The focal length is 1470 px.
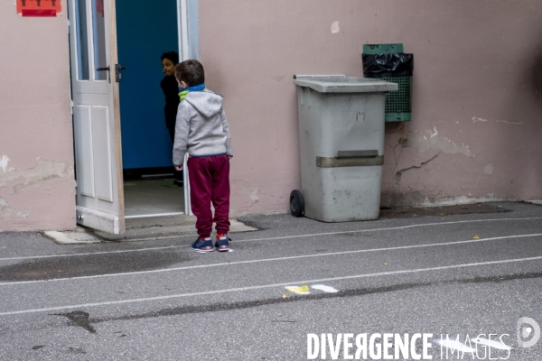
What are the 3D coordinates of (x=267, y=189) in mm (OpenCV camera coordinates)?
(-32, 96, 14845)

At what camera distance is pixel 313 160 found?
559 inches

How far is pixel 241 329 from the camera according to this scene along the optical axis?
7.86 meters

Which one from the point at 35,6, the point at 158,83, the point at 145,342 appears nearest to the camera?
the point at 145,342

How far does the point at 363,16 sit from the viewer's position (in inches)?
595

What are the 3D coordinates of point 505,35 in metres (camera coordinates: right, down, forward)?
(2.54, -1.57, 15.98)

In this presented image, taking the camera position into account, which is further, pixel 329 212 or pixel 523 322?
pixel 329 212

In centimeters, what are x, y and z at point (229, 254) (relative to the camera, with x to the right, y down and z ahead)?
(-32, 58, 1151)

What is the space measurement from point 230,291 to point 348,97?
4.87 m

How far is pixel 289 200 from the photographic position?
15.0 metres

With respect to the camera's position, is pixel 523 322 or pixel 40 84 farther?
pixel 40 84

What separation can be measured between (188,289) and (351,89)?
4.74 metres

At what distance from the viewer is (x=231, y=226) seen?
1393 centimetres

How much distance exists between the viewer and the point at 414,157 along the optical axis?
15.6 m

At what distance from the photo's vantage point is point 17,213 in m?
13.3

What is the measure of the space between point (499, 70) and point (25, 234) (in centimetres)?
572

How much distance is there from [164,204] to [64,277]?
18.3 ft

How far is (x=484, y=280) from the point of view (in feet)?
32.0

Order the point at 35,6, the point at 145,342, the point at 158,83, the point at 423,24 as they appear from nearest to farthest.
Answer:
the point at 145,342
the point at 35,6
the point at 423,24
the point at 158,83

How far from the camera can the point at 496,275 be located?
998 centimetres

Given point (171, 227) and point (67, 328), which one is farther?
point (171, 227)

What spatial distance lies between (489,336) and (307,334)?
0.94 meters

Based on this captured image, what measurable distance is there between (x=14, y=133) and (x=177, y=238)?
5.77 ft
